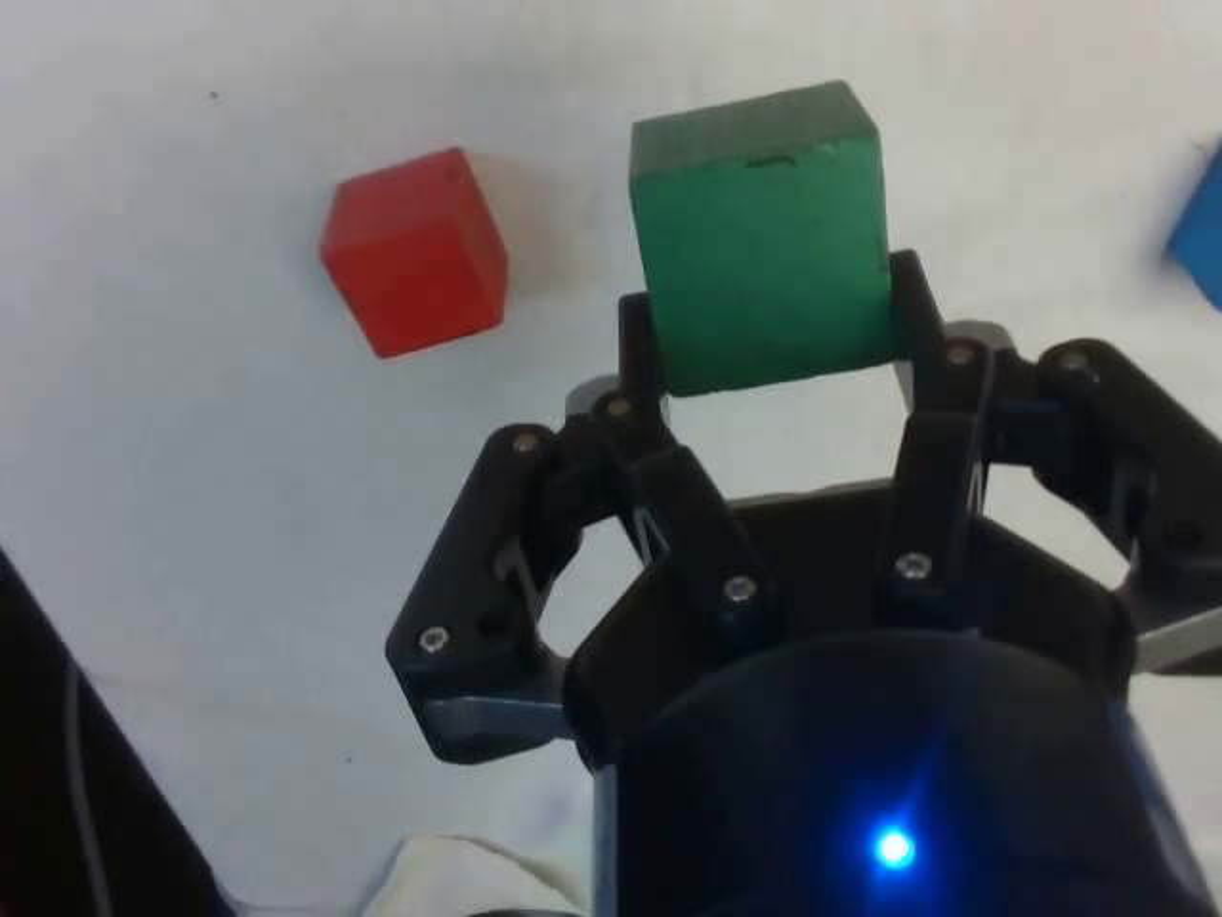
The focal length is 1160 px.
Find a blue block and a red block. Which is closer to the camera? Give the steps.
Blue block: at (1194, 247), depth ~ 44.2 cm
Red block: at (413, 249), depth ~ 39.6 cm
Compare the depths: 39.6 < 44.2
Answer: red block
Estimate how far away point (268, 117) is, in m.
0.416
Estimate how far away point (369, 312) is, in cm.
41.3
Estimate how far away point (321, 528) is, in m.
0.557
